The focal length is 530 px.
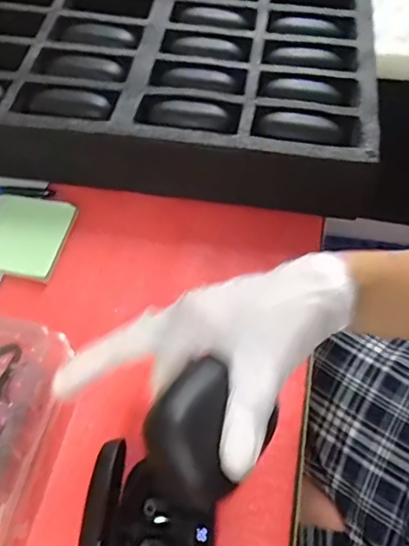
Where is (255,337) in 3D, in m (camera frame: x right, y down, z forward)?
(0.027, 0.033, 0.287)

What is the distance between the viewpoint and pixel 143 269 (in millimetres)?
463

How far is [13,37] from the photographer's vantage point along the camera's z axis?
0.50 m

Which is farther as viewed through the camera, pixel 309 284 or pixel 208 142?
pixel 208 142

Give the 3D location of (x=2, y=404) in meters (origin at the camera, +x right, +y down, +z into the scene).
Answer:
(-0.126, 0.081, 0.341)

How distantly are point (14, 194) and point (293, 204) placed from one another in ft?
0.86

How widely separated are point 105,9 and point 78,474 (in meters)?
0.45

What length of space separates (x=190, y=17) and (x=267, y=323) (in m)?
0.39

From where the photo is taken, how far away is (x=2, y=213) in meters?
0.48

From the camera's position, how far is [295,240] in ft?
1.57

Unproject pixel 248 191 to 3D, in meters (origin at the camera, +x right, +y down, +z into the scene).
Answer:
(0.039, -0.073, 0.471)

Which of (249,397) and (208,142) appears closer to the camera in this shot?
(249,397)

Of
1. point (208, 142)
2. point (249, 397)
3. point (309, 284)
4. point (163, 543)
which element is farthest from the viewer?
point (208, 142)

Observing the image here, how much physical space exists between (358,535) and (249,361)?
34.3 centimetres

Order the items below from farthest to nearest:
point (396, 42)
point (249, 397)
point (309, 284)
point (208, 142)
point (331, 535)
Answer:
point (396, 42) > point (331, 535) > point (208, 142) > point (309, 284) > point (249, 397)

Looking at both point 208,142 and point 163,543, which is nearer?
point 163,543

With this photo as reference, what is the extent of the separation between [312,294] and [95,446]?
196 mm

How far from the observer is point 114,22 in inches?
20.67

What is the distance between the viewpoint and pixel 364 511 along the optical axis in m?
0.53

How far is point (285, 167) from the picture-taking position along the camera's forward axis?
1.436 feet

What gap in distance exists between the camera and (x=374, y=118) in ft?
1.49

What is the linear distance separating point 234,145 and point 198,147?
30mm

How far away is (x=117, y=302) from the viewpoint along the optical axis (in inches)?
17.54
